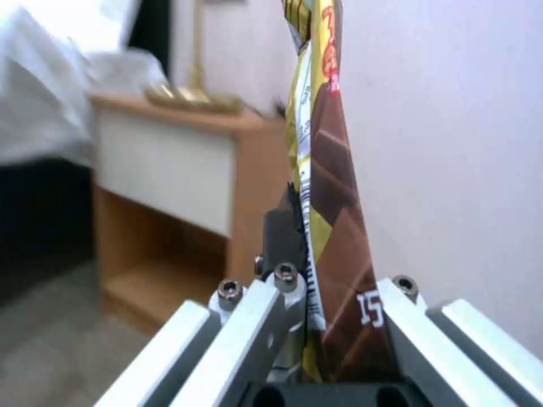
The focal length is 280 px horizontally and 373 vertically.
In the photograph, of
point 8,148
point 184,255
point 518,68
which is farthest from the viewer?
point 184,255

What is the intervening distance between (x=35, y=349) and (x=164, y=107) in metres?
0.52

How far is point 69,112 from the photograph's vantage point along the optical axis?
0.55 m

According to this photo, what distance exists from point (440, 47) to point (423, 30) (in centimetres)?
5.4

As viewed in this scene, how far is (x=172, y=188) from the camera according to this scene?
1.851ft

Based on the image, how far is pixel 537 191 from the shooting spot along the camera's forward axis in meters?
0.65

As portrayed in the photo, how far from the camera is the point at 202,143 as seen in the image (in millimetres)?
518

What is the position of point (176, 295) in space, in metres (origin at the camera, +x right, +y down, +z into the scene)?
(-0.253, 0.182, 0.731)

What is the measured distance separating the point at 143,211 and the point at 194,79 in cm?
32.7

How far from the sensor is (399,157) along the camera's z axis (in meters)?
0.76

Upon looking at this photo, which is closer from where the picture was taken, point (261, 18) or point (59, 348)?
point (59, 348)

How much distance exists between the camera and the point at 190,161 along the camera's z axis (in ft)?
1.75

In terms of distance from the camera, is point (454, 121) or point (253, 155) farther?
point (454, 121)

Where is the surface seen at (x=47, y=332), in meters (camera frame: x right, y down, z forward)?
(-0.550, 0.236, 0.670)

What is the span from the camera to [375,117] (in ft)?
2.50

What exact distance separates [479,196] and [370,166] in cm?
27.3

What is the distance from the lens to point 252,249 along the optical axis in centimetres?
62.8

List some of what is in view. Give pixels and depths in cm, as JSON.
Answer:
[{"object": "nightstand", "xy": [169, 169], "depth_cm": 55.9}]
